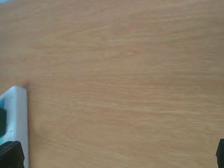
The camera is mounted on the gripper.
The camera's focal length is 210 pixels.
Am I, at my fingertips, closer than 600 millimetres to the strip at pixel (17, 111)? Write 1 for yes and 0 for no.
1
